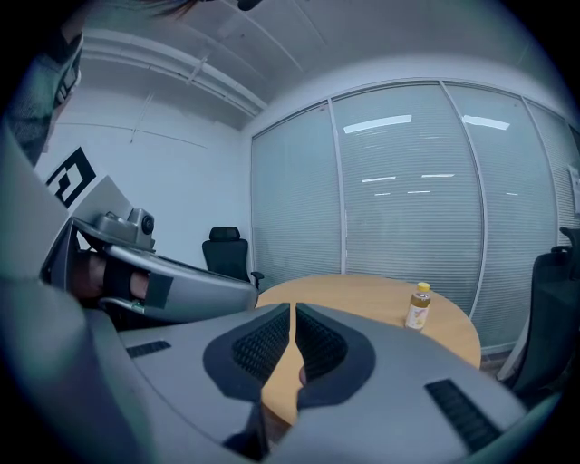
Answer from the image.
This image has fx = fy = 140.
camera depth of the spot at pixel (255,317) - 7.5 centimeters
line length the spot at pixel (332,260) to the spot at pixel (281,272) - 57.2 centimeters
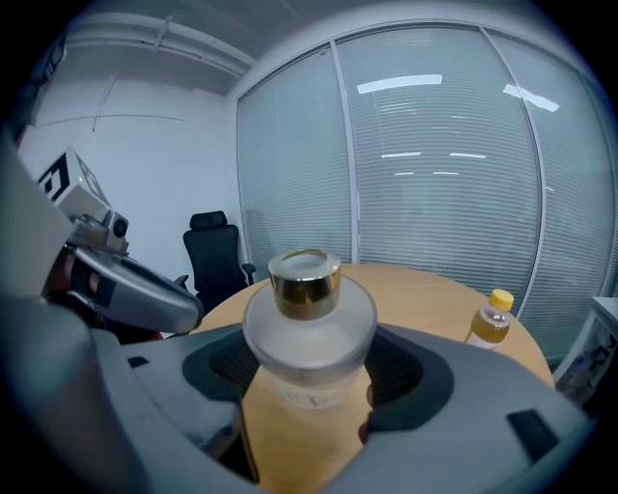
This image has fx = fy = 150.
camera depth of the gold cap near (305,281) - 5.1 centimeters
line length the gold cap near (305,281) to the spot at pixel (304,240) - 96.6 centimeters
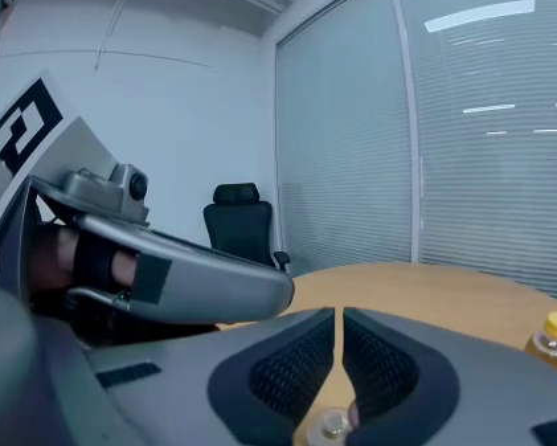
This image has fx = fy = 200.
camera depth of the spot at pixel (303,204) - 135.5 centimeters
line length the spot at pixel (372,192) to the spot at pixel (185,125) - 141.4 centimeters
